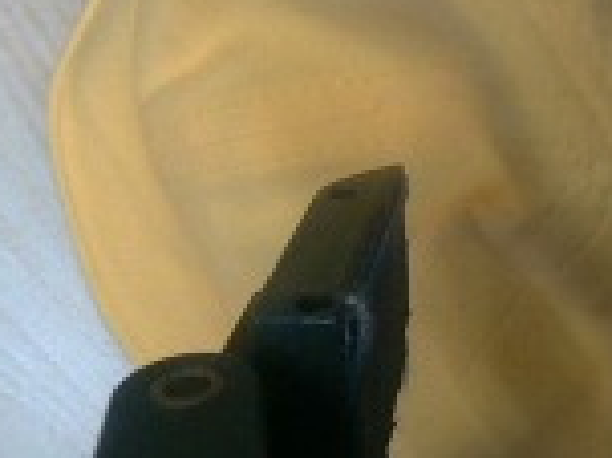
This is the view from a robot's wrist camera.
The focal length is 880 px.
> How far into the scene is the surface at (289, 273), counting from the camera? Measure in m.
0.083
> Tell me the distance between the camera and the surface at (241, 399). Measure in m.
0.070
> Using depth, how far is the surface at (289, 273) from the surface at (241, 399)? Measure in m.
0.016
> How far from the camera would you say the surface at (119, 423) is? Measure in m.
0.070
> What's the distance to the surface at (358, 423) from the camera position? Measure in m.
0.077
> Estimate the distance that separates the surface at (358, 423) and the surface at (119, 423). Measure in m.
0.020
